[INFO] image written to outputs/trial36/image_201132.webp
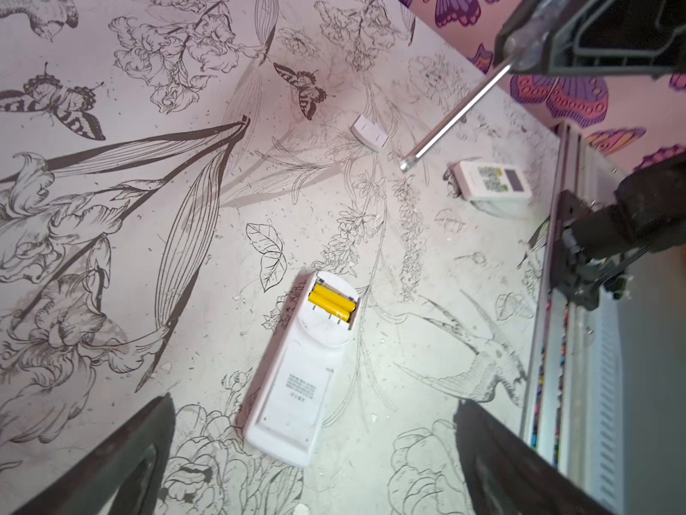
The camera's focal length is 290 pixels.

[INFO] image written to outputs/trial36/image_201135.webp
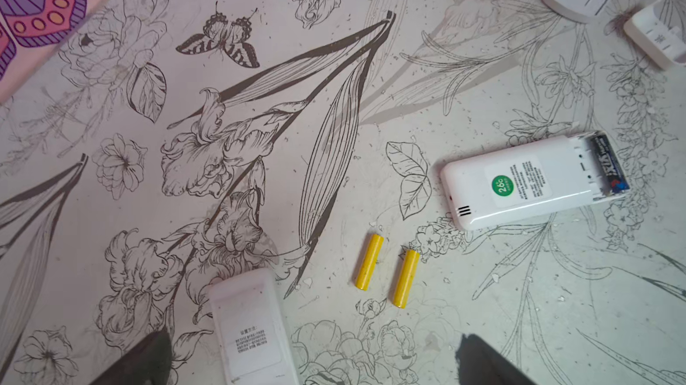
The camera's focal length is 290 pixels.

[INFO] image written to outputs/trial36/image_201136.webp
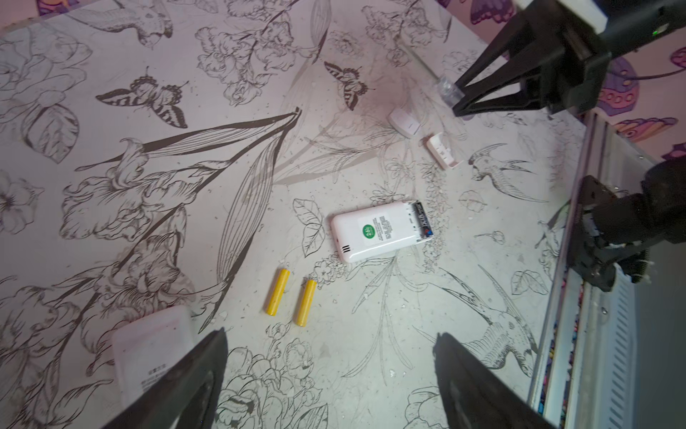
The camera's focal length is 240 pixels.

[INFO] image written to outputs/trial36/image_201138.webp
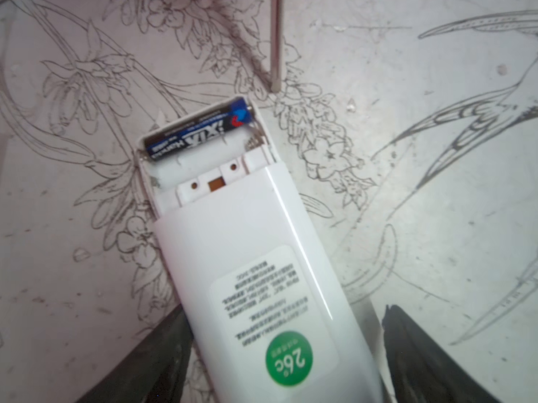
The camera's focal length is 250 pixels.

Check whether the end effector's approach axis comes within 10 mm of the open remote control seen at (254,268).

No

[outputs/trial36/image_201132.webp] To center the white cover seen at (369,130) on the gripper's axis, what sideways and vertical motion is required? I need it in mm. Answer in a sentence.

The end effector points straight at the white cover seen at (369,130) after shifting 83 mm to the right and 49 mm up.

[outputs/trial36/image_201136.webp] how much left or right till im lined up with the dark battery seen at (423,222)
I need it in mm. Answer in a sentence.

With respect to the gripper tips, the lateral displacement of the dark battery seen at (423,222) is 123 mm to the right.

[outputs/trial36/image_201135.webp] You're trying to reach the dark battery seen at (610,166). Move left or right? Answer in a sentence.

For alignment with the dark battery seen at (610,166), the direction of travel is right.

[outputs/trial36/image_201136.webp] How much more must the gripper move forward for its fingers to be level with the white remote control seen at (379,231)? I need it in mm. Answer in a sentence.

The fingertips would come level with the white remote control seen at (379,231) after a forward move of 181 mm.

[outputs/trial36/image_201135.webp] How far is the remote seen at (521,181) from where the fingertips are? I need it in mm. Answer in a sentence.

The Euclidean distance from the gripper fingertips to the remote seen at (521,181) is 217 mm.

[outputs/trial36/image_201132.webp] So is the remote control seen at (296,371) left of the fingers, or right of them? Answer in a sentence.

Horizontally, the remote control seen at (296,371) is offset from the gripper to the left.

